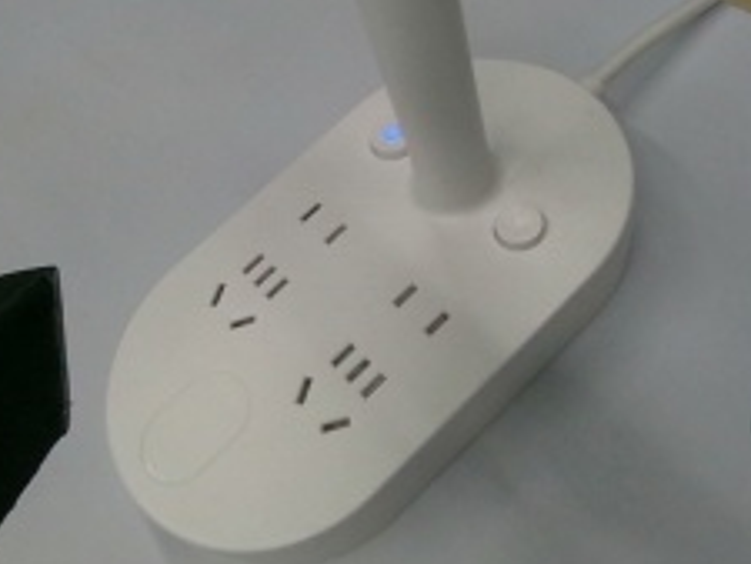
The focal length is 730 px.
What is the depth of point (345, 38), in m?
0.31
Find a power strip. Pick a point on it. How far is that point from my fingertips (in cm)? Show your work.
Where the fingertips would meet: at (393, 279), depth ≈ 11.2 cm
Power strip: at (355, 325), depth ≈ 20.3 cm
Forward = object depth − fingertip depth = 20.3 − 11.2 = 9.1 cm
Right of the fingertips ≈ -0.3 cm
Down from the fingertips ≈ 1.8 cm
Straight-line distance = √(forward² + right² + down²) = √(9.1² + (-0.3)² + 1.8²) = 9.3 cm
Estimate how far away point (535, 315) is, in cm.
19.0
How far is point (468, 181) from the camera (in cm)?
20.3
